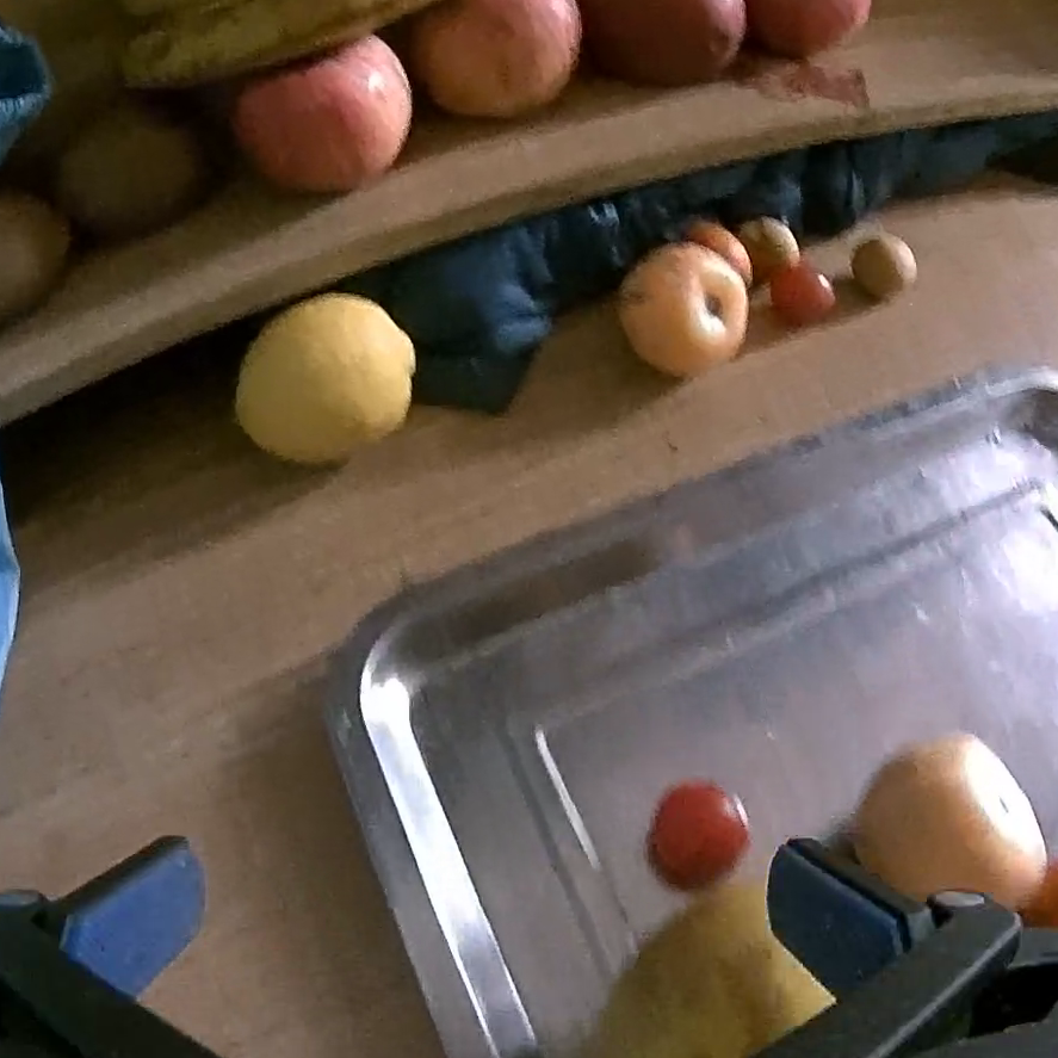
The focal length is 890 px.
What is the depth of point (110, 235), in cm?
28.2
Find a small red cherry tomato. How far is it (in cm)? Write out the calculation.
Location: (700, 829)
Edges: (649, 836), (748, 836)
Size in the image = 748 - 649 = 99 px
Actual size ≈ 2.6 cm
Distance from the camera = focal length * actual size / size in the image = 890 * 2.6 / 99 = 23.4 cm
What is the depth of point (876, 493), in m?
0.278
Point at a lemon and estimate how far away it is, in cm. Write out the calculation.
Location: (329, 372)
Edges: (241, 369), (411, 390)
Size in the image = sqrt((411 - 241)^2 + (390 - 369)^2) = 171 px
Actual size ≈ 5.8 cm
Distance from the camera = focal length * actual size / size in the image = 890 * 5.8 / 171 = 30.2 cm
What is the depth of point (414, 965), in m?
0.208
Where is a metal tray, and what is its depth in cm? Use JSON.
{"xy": [978, 555], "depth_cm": 26.3}
